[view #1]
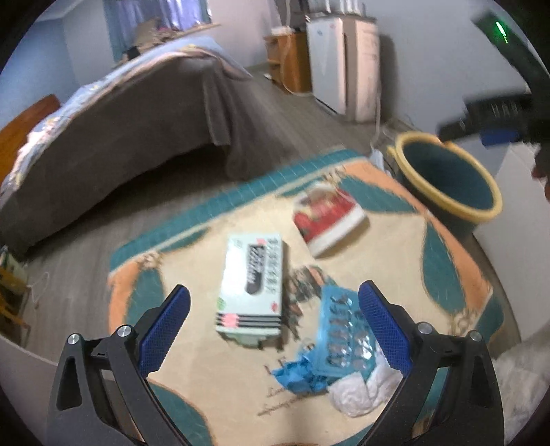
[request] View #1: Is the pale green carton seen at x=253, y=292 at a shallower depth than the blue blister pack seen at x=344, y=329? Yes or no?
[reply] no
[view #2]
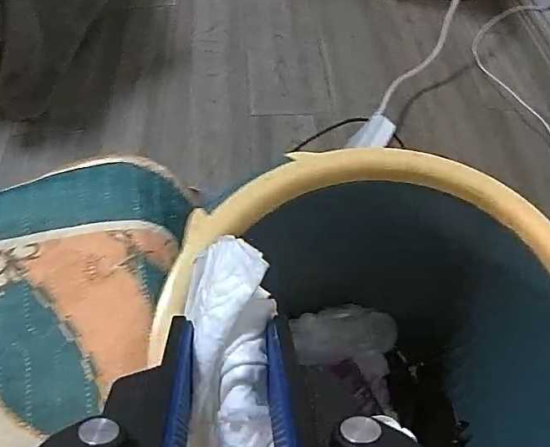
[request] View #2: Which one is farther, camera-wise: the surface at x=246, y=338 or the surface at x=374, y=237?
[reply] the surface at x=374, y=237
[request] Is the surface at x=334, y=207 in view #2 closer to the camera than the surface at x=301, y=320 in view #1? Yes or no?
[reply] no
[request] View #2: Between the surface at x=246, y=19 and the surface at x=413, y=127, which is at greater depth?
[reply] the surface at x=246, y=19
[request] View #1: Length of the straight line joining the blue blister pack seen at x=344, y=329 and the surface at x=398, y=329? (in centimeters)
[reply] around 12.6 centimeters
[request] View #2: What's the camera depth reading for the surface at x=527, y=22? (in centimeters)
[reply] around 77.6 centimeters
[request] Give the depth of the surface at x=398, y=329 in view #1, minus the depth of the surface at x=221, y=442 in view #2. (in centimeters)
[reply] -4.1 centimeters
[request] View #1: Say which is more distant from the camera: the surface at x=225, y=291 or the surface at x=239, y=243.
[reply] the surface at x=239, y=243
